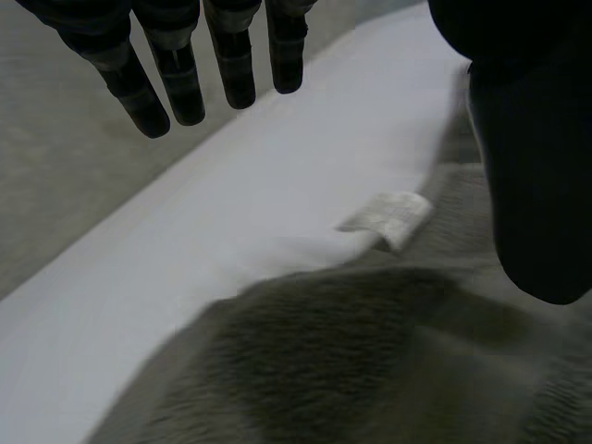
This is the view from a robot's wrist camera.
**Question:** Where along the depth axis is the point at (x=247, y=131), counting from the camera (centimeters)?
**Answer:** From the viewpoint of this photo, the point at (x=247, y=131) is 62.1 centimeters away.

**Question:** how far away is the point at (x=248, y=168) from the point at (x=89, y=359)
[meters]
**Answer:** The straight-line distance between the point at (x=89, y=359) and the point at (x=248, y=168) is 0.275 meters.

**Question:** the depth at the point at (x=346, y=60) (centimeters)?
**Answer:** Seen from the camera, the point at (x=346, y=60) lies at a depth of 68.1 centimeters.

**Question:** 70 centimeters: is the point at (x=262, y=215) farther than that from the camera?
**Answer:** no

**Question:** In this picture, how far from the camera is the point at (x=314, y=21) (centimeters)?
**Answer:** From the lens, the point at (x=314, y=21) is about 83.3 centimeters away.

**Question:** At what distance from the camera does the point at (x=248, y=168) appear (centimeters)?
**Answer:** The point at (x=248, y=168) has a depth from the camera of 47.2 centimeters.

